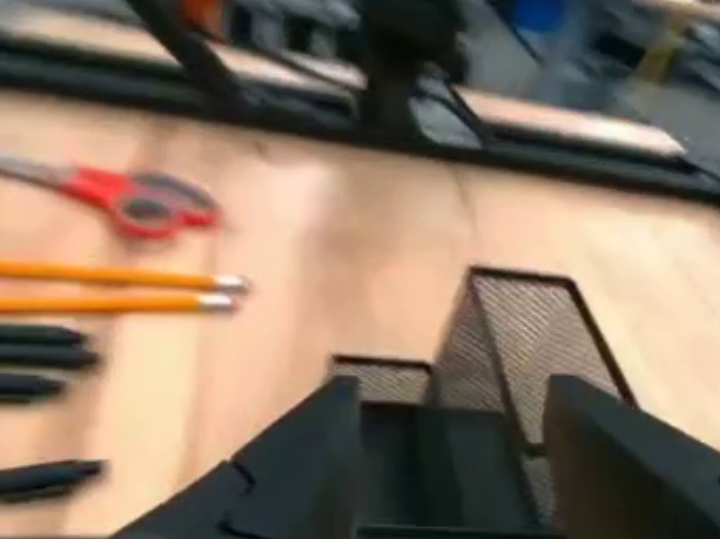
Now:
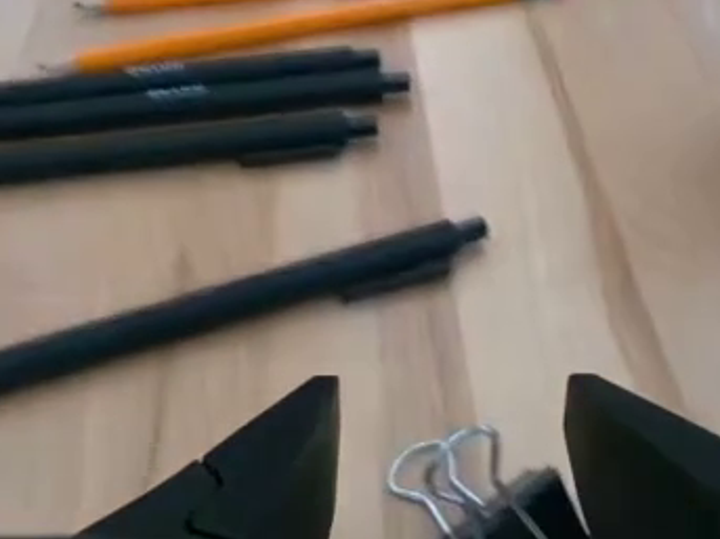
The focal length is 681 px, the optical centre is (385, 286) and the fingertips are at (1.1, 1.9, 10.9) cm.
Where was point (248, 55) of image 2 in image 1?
out of view
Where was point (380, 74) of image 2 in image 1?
[81, 351]
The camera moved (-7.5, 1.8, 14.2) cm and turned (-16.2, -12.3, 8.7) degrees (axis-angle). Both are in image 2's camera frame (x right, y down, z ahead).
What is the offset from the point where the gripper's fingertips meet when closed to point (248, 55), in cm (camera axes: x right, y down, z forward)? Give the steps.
Same point in image 1: out of view, so can't triangulate
Estimated depth ≈ 22.1 cm
Right of the camera = (x − centre x) × depth / focal length = (248 − 385) × 22.1 / 681 = -4.4 cm
Down from the camera = (y − centre y) × depth / focal length = (55 − 286) × 22.1 / 681 = -7.5 cm
From the fingertips = (right, down, depth) − fingertips = (-4.4, -7.5, 22.1) − (1.1, 1.9, 10.9) = (-5.5, -9.4, 11.2) cm
Between the fingers? no
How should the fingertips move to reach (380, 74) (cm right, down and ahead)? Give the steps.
Same point in image 1: (81, 351)
Lens distortion: small
With the camera's turn undone = (81, 351) rotated by (16.2, 12.3, -8.7) degrees = (241, 191)
Disparity in x = 241 − 380 = -139 px
Pixels from centre = 241 − 385 = -144 px
Depth = (focal length × move right − pixels from centre × move ahead) / disparity = (681 × (-7.5) − (-144) × 14.2) / (-139) = (-5107.5 − (-2044.8)) / (-139) = -3062.7 / (-139) = 22.0 cm
Right of the camera = (x − centre x) × depth / focal length = (380 − 385) × 22.0 / 681 = -0.2 cm
Down from the camera = (y − centre y) × depth / focal length = (74 − 286) × 22.0 / 681 = -6.8 cm
From the fingertips = (right, down, depth) − fingertips = (-0.2, -6.8, 22.0) − (1.1, 1.9, 10.9) = (-1.3, -8.7, 11.1) cm
Between the fingers? no
